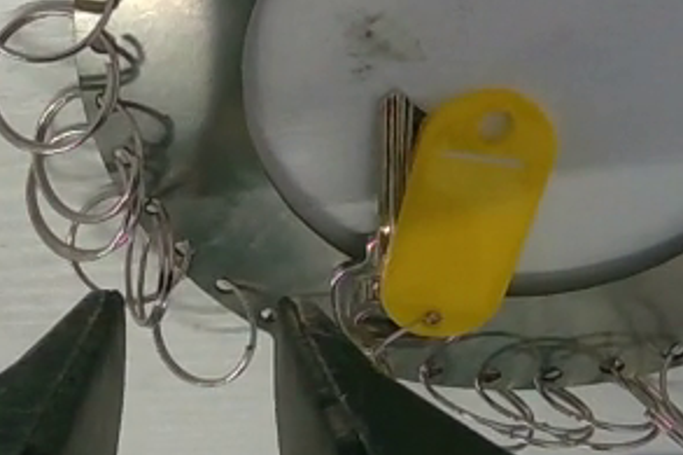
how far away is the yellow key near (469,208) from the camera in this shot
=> 155 mm.
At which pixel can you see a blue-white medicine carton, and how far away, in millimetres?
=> The camera can't see the blue-white medicine carton from here.
